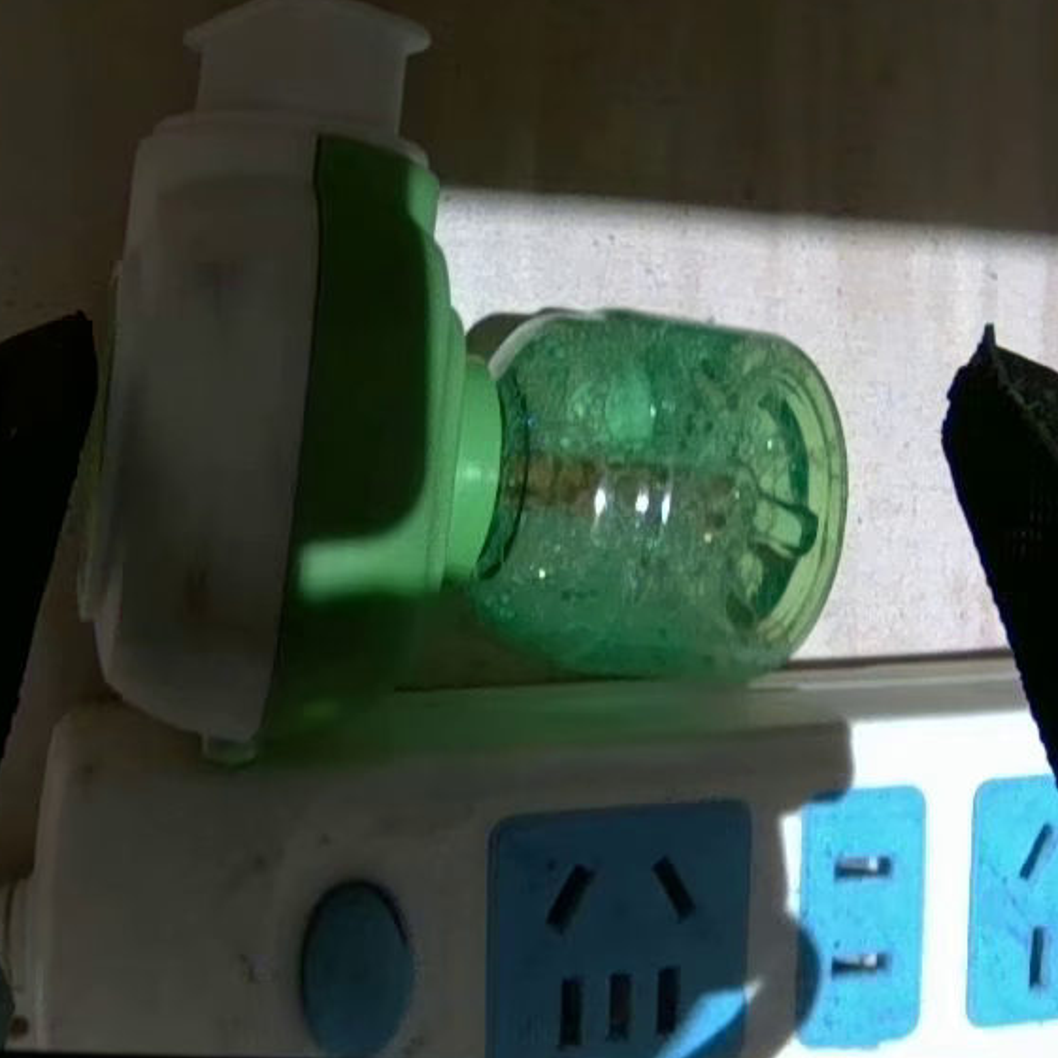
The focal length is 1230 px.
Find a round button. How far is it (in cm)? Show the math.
Location: (353, 960)
Opposite edges: (298, 969), (413, 969)
Size in the image = 413 - 298 = 115 px
True size: about 1.3 cm
Depth = focal length * true size / size in the image = 1230 * 1.3 / 115 = 13.9 cm
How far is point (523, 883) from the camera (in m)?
0.143
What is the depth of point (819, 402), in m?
0.150
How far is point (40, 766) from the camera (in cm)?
15.7
